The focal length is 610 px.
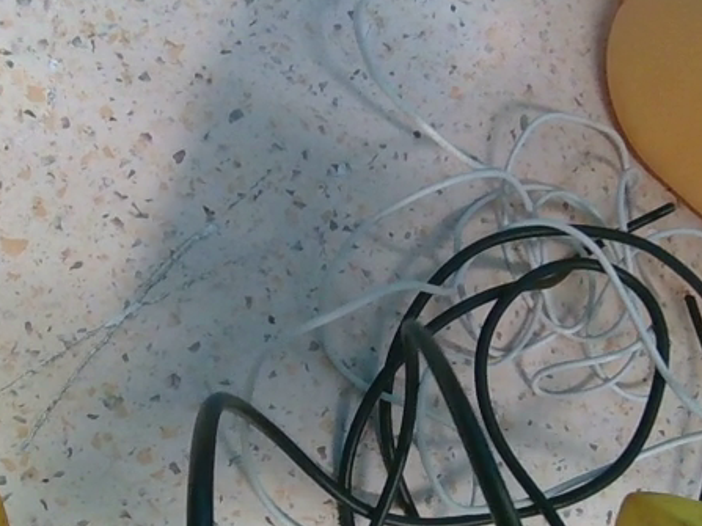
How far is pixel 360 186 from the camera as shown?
168 millimetres

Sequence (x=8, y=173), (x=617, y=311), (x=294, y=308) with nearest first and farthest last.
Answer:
(x=8, y=173) → (x=294, y=308) → (x=617, y=311)

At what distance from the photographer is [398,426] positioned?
6.30 inches

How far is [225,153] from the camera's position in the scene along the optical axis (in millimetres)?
152

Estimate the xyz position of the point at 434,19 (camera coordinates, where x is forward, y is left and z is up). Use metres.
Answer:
(0.190, -0.025, 0.073)

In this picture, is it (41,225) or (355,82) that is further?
(355,82)

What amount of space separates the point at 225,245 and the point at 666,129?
0.468 feet

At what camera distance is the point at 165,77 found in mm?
148

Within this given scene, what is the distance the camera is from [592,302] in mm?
196

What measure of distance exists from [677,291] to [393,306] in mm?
115

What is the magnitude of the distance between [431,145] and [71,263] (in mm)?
104

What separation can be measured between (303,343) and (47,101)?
82 millimetres

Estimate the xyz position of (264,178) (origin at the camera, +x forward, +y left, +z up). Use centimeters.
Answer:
(15.5, 2.2, 2.1)

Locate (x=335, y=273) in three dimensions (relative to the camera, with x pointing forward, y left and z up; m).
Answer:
(0.160, 0.004, -0.003)

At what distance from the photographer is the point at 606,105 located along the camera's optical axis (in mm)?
218

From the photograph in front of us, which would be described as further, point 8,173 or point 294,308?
point 294,308

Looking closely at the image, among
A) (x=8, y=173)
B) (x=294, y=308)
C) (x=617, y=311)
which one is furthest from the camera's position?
(x=617, y=311)

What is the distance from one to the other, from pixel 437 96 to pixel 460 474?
108mm

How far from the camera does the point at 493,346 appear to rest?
178 millimetres

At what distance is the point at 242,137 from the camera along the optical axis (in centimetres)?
15.5

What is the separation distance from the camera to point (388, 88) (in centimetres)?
17.7

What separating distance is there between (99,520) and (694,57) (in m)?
0.195

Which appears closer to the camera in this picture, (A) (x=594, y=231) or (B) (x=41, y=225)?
(B) (x=41, y=225)
